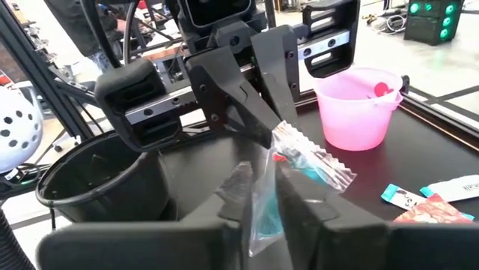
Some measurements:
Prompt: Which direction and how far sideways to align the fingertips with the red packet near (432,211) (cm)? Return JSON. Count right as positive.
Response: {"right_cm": 24.4}

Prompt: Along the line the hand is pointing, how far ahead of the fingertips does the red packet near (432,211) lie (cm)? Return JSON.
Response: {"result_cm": 16.5}

